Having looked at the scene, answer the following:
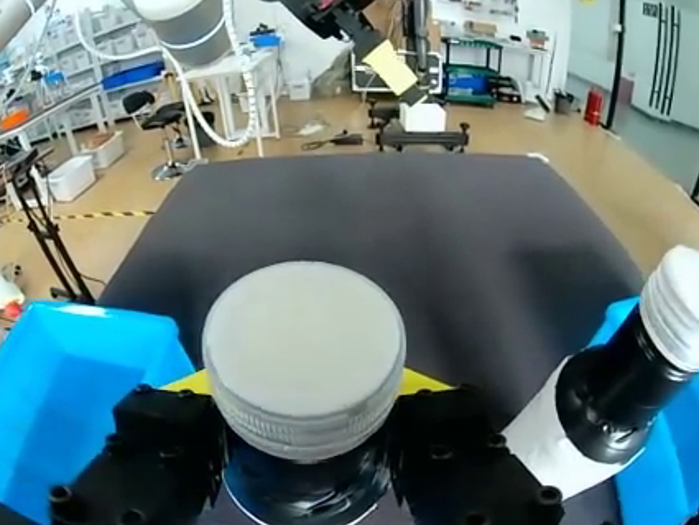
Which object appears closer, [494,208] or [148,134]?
[494,208]

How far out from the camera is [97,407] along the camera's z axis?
0.220 meters

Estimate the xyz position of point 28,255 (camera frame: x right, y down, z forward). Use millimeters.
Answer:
(-2038, 3, 1521)

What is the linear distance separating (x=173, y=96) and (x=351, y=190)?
365.2cm

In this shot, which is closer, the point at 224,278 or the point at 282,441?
the point at 282,441

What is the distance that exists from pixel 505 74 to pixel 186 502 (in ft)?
15.684

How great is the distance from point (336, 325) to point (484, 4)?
184.80 inches

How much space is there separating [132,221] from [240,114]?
1.634 meters

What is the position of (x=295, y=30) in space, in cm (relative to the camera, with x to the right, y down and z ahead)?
(-58.1, -266.4, 332.8)

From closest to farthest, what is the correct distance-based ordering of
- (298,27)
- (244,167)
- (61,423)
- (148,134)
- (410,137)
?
(61,423) < (244,167) < (410,137) < (148,134) < (298,27)

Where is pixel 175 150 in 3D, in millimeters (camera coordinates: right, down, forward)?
(-1424, -910, 2497)

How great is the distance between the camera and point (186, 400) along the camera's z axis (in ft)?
0.261

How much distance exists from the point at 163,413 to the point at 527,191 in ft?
1.815

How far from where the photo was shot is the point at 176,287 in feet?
1.122

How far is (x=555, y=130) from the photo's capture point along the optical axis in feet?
9.387

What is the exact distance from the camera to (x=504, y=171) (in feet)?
1.775

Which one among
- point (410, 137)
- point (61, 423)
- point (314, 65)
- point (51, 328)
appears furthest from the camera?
point (314, 65)

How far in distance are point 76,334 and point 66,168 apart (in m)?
2.776

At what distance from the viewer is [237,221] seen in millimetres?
435

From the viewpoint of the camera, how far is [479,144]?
255.4cm

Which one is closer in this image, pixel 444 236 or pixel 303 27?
pixel 444 236

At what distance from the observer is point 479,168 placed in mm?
548

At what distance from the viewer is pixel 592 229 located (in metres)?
0.417
